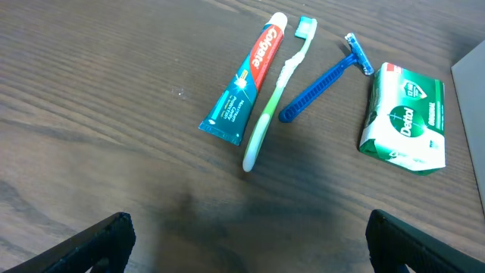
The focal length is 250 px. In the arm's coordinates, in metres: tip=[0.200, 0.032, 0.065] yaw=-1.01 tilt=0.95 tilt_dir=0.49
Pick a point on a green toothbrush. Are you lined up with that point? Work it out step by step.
Green toothbrush: at (276, 95)
Where the gripper would land, going straight down: (229, 241)
Offset right in the image ≈ 0.037 m
Offset up in the image ≈ 0.119 m
Image right, in the arm's axes = (cos(yaw), sin(yaw)) = (cos(-1.01), sin(-1.01)) = (0.532, -0.847)
Image up, in the arm's axes = (-sin(yaw), cos(yaw)) = (0.847, 0.532)
Move = offset right × image right + offset up × image up = 0.037 × (0.532, -0.847) + 0.119 × (0.847, 0.532) = (0.120, 0.032) m
New position = tip + move = (0.200, 0.032) + (0.120, 0.032) = (0.320, 0.064) m
Distance to move = √(0.120² + 0.032²) = 0.124 m
Lined up (within 0.02 m)? 0.124 ≥ 0.02, so no
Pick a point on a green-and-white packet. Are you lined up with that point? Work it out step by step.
Green-and-white packet: at (406, 117)
Where the gripper would land, going straight down: (229, 241)
Offset right in the image ≈ 0.131 m
Offset up in the image ≈ 0.087 m
Image right, in the arm's axes = (cos(yaw), sin(yaw)) = (cos(-1.01), sin(-1.01)) = (0.532, -0.847)
Image up, in the arm's axes = (-sin(yaw), cos(yaw)) = (0.847, 0.532)
Move = offset right × image right + offset up × image up = 0.131 × (0.532, -0.847) + 0.087 × (0.847, 0.532) = (0.143, -0.065) m
New position = tip + move = (0.200, 0.032) + (0.143, -0.065) = (0.343, -0.033) m
Distance to move = √(0.143² + (-0.065)²) = 0.157 m
Lined up (within 0.02 m)? 0.157 ≥ 0.02, so no
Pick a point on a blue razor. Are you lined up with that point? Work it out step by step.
Blue razor: at (326, 76)
Where the gripper would land, going straight down: (229, 241)
Offset right in the image ≈ 0.084 m
Offset up in the image ≈ 0.142 m
Image right, in the arm's axes = (cos(yaw), sin(yaw)) = (cos(-1.01), sin(-1.01)) = (0.532, -0.847)
Image up, in the arm's axes = (-sin(yaw), cos(yaw)) = (0.847, 0.532)
Move = offset right × image right + offset up × image up = 0.084 × (0.532, -0.847) + 0.142 × (0.847, 0.532) = (0.165, 0.004) m
New position = tip + move = (0.200, 0.032) + (0.165, 0.004) = (0.365, 0.036) m
Distance to move = √(0.165² + 0.004²) = 0.165 m
Lined up (within 0.02 m)? 0.165 ≥ 0.02, so no
